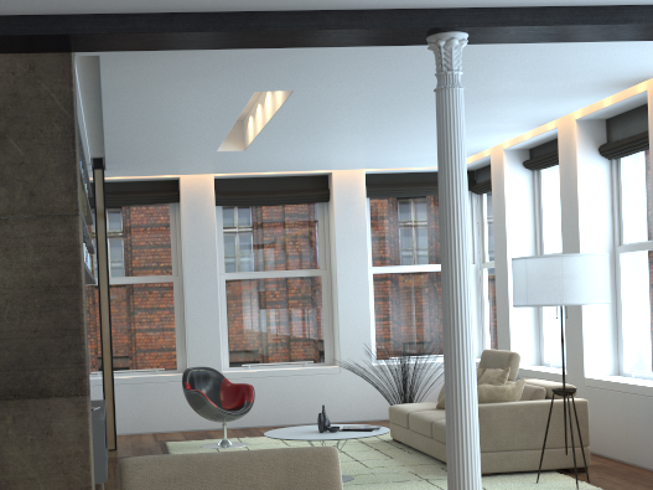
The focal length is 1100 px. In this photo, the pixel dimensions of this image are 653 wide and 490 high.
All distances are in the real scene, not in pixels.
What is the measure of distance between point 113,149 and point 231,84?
3024 mm

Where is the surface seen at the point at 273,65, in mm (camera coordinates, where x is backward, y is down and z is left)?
(-7185, -1151, 349)

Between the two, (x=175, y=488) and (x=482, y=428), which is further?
(x=482, y=428)

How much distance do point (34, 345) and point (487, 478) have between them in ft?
13.7

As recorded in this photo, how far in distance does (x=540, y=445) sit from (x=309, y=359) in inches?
196

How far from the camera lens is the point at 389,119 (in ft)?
31.6

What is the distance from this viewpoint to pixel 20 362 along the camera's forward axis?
5.93 meters

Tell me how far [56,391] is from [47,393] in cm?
5

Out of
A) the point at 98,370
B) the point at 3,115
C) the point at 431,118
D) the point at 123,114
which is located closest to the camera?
the point at 3,115

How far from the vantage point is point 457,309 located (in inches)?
240

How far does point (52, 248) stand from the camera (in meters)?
6.00

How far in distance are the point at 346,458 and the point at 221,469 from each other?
636 cm

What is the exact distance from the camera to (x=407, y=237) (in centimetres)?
1379

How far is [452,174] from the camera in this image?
20.2ft

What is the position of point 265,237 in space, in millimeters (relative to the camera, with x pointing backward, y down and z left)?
(-13463, -89, 745)

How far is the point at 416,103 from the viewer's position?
8.92 m

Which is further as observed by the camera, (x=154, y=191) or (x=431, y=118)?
(x=154, y=191)

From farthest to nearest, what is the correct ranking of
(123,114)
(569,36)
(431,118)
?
1. (431,118)
2. (123,114)
3. (569,36)

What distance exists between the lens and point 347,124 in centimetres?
977

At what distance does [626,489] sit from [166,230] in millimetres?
6842

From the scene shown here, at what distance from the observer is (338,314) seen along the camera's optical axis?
43.3 ft

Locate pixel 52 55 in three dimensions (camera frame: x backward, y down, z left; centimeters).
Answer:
(-607, -105, 151)
